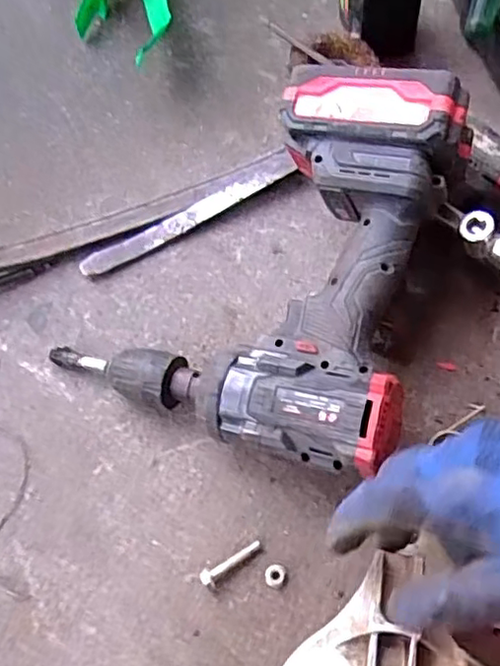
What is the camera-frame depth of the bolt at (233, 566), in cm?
38.3
